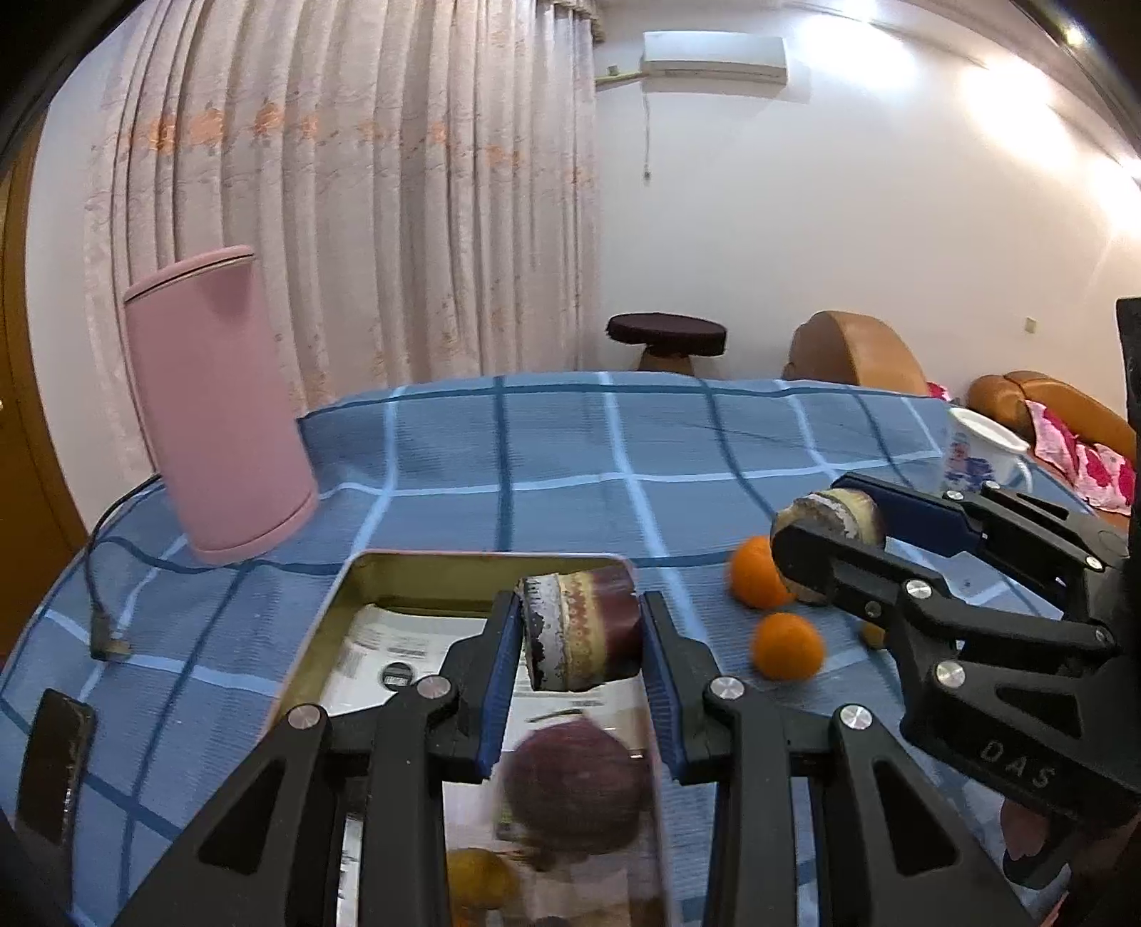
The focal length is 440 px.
Quick one: the mottled fruit at pixel (x=582, y=628) narrower than 0.5 in?
No.
Does the mottled fruit at pixel (x=582, y=628) have to move farther from or closer to the camera to get to the tin at pixel (x=428, y=567)?
Farther.
